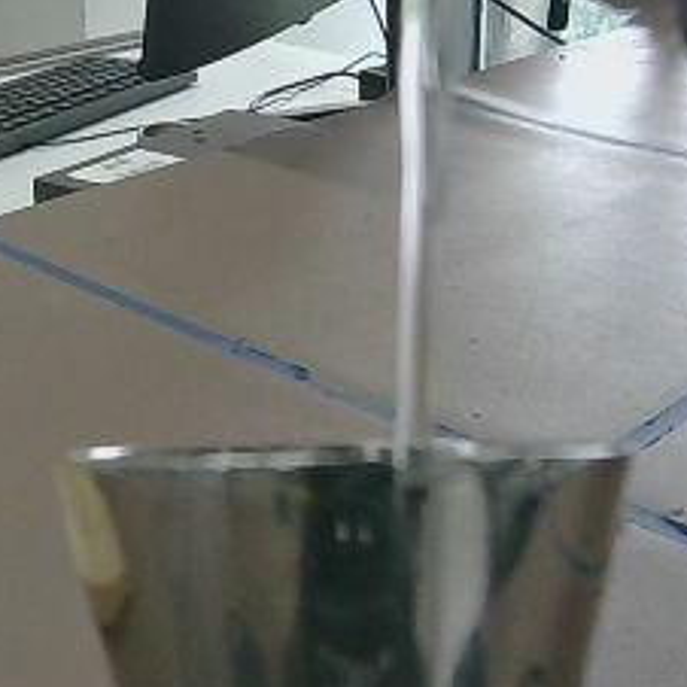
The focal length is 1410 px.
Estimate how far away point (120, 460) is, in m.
0.103
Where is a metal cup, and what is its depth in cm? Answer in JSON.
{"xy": [348, 630], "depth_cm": 9.6}
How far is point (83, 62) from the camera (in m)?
1.541
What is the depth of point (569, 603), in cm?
10.1
